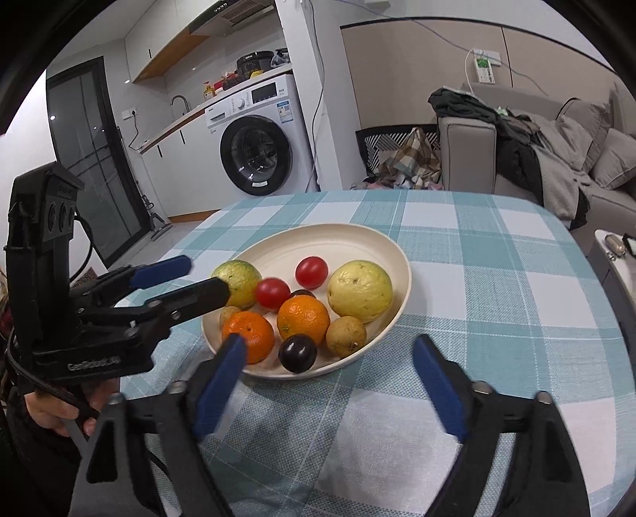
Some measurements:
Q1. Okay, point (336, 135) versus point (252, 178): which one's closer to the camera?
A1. Point (336, 135).

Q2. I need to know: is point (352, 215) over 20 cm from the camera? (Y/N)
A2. Y

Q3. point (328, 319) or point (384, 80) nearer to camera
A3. Point (328, 319), it seems.

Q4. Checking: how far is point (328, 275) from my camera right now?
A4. Around 26.5 cm.

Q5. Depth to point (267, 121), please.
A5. Estimated at 108.4 cm.

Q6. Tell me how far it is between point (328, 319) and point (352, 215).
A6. The distance is about 23.8 cm.

